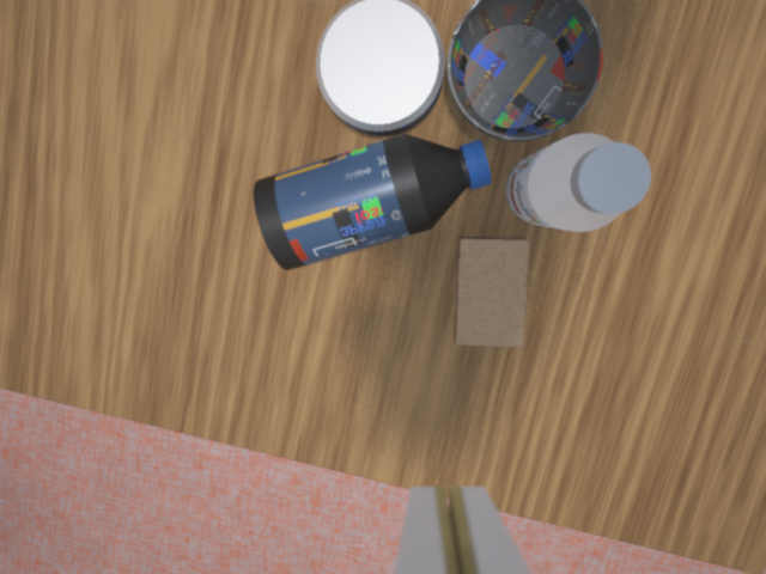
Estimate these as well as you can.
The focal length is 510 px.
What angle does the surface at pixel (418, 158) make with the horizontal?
~41°
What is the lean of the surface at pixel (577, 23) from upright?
~10°
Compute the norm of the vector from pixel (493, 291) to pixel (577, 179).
~14.1 cm
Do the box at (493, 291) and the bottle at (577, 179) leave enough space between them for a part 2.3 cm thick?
no
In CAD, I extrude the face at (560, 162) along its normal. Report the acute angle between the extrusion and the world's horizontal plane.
~22°
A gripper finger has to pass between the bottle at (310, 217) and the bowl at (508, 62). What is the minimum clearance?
~0.5 cm
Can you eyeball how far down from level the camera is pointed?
~79°
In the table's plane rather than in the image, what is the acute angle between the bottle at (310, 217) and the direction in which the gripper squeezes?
~16°
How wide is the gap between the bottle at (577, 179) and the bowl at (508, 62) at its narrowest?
~0.7 cm
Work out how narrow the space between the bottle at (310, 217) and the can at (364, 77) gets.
~0.5 cm
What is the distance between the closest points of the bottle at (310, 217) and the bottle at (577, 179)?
~1.4 cm
